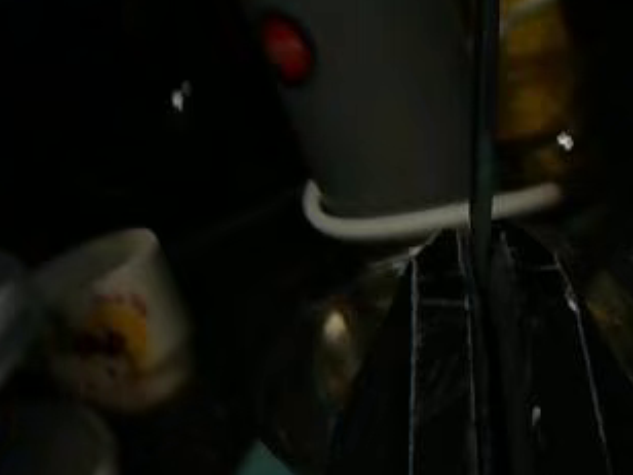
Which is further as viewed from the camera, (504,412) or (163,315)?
(163,315)

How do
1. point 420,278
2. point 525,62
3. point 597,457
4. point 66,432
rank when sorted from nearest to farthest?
point 597,457 → point 420,278 → point 66,432 → point 525,62

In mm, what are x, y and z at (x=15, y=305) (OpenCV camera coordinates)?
(-128, 28, 379)

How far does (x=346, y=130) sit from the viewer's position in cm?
47.3

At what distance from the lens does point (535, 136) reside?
57.8cm

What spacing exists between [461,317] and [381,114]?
38.7cm

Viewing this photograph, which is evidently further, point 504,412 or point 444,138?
point 444,138

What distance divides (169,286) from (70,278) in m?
0.053

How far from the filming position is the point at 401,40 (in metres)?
0.453

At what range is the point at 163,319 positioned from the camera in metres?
0.483

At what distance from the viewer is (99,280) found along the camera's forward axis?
46.2 centimetres

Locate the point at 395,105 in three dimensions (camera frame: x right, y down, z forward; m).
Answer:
(0.045, -0.074, 0.462)

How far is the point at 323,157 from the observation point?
0.490 m

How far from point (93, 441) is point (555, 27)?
389 mm

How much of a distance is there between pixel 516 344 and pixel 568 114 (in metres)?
0.532

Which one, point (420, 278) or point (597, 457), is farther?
point (420, 278)

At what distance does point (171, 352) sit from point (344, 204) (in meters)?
0.128

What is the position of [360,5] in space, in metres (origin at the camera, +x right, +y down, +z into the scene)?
(0.024, -0.127, 0.445)

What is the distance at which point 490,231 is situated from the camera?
0.101 m

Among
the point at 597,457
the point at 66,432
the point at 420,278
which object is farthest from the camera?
the point at 66,432

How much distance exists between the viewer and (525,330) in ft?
0.268

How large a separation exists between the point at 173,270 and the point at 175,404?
0.385 feet

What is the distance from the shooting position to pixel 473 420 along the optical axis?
7.5cm
